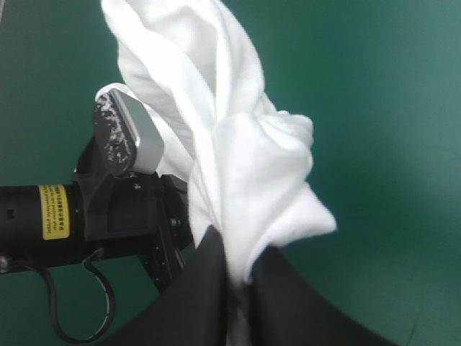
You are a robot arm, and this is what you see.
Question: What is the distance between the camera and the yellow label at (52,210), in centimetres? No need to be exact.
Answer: 24 centimetres.

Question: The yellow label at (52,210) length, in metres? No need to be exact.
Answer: 0.04 metres.

